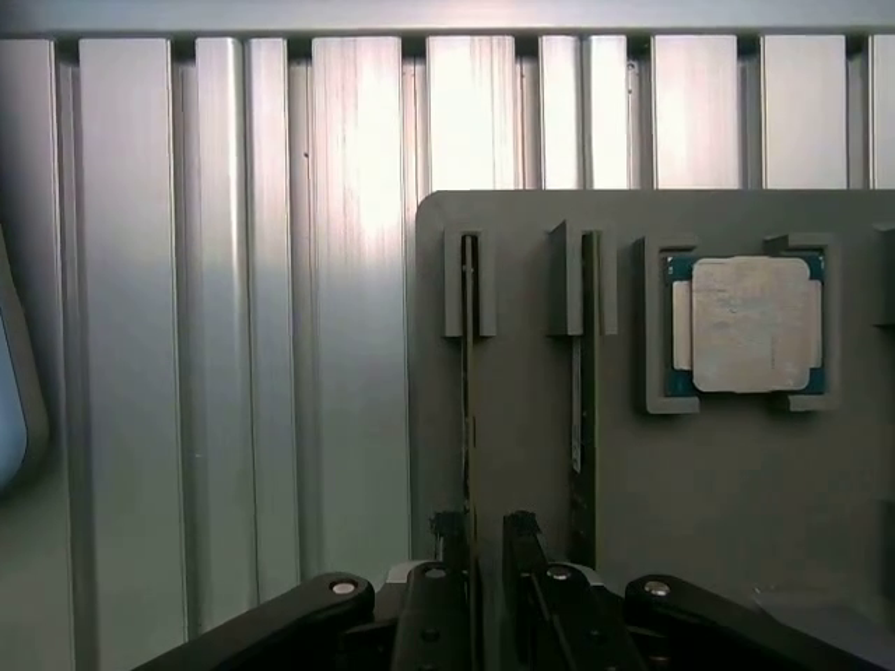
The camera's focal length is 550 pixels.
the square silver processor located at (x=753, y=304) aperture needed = 4.2cm.
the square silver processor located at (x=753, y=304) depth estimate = 17.4cm.
